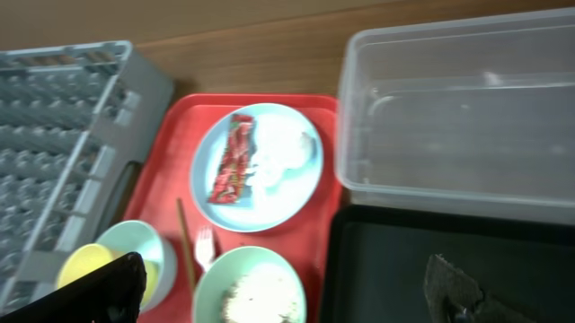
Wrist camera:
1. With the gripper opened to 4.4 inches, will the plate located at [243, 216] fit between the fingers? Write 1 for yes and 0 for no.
0
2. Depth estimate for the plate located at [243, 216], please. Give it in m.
It's about 0.377 metres away.
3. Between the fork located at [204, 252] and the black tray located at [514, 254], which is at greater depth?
It would be the fork.
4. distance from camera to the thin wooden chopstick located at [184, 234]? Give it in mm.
Maybe 388 millimetres.
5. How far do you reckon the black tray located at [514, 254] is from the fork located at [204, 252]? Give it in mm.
About 336 millimetres, straight-line.
